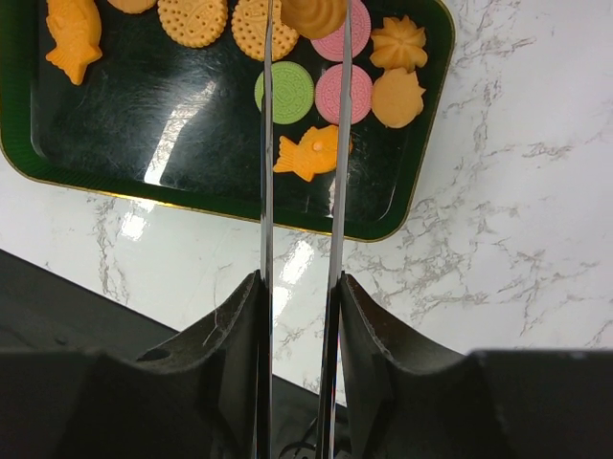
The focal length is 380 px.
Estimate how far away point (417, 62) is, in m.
0.275
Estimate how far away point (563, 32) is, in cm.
28.1
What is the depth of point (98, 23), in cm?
26.3
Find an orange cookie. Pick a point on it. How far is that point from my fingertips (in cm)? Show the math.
Where the fingertips would meet: pixel (299, 282), depth ≈ 14.9 cm
Orange cookie: pixel (194, 23), depth ≈ 26.2 cm
Ahead = object depth - fingertip depth = 26.2 - 14.9 = 11.3 cm
Right of the fingertips ≈ -7.6 cm
Down from the fingertips ≈ -16.7 cm
Distance = √(ahead² + right² + down²) = √(11.3² + (-7.6)² + (-16.7)²) = 21.5 cm
